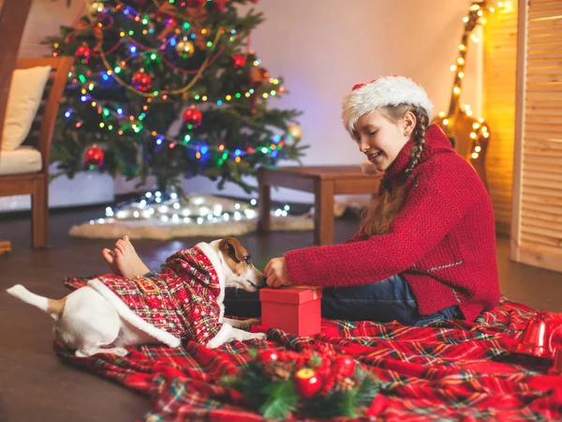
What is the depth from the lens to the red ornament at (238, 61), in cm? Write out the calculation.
Opposite edges: (231, 60), (246, 60)
Physical size across the view ≈ 9.9 cm
Size in the image = 246 − 231 = 15 px
Focal length ≈ 750 px
Distance from the camera = focal length × physical size / size in the image = 750 × 9.9 / 15 = 495.0 cm
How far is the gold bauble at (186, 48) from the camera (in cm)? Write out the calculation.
Opposite edges: (175, 48), (194, 48)
Physical size across the view ≈ 12.4 cm
Size in the image = 194 − 175 = 19 px
Distance from the camera = focal length × physical size / size in the image = 750 × 12.4 / 19 = 489.5 cm
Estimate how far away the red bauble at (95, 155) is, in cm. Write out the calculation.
Opposite edges: (94, 144), (94, 166)
Physical size across the view ≈ 14.5 cm
Size in the image = 166 − 144 = 22 px
Distance from the camera = focal length × physical size / size in the image = 750 × 14.5 / 22 = 494.3 cm
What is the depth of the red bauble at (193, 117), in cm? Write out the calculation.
Opposite edges: (192, 105), (192, 126)
Physical size across the view ≈ 13.8 cm
Size in the image = 126 − 105 = 21 px
Distance from the camera = focal length × physical size / size in the image = 750 × 13.8 / 21 = 492.9 cm
